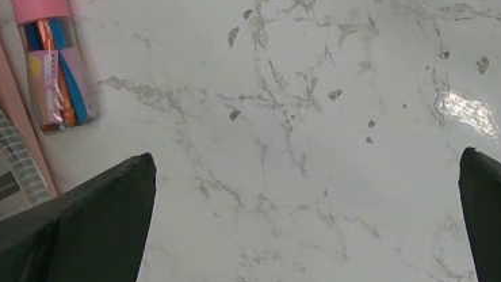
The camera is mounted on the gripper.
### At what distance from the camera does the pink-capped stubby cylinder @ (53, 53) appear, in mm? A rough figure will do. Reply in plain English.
Approximately 431mm.

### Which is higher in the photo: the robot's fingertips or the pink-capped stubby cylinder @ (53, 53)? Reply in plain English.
In the photo, the pink-capped stubby cylinder @ (53, 53) appears higher than the robot's fingertips.

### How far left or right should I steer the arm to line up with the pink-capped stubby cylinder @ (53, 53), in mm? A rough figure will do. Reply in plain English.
Probably 208mm to the left.

